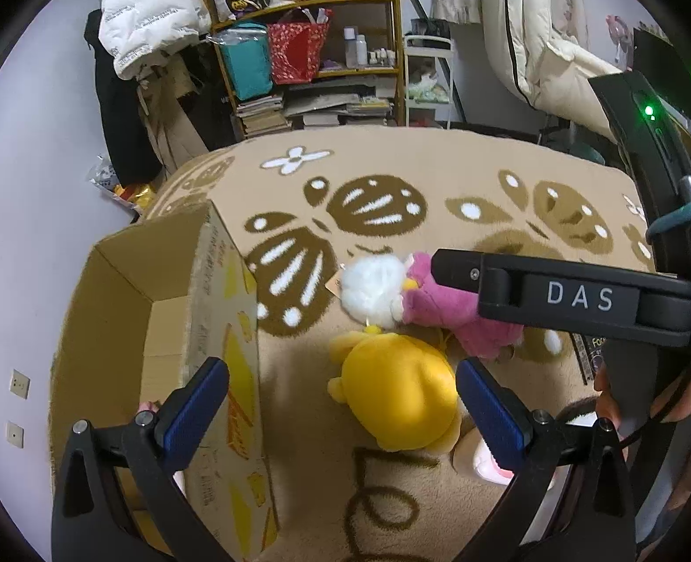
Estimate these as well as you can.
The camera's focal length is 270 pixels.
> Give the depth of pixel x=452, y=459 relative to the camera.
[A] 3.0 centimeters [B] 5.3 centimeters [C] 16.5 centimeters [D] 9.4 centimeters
[C]
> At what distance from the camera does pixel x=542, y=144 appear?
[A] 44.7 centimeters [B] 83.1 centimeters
[B]
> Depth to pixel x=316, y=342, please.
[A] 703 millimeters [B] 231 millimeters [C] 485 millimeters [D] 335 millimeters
[B]
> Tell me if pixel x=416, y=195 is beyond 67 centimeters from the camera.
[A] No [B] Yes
[A]
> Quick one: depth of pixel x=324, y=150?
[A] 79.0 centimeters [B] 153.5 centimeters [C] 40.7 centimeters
[C]
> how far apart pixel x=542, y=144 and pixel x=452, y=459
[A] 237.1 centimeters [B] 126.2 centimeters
[B]
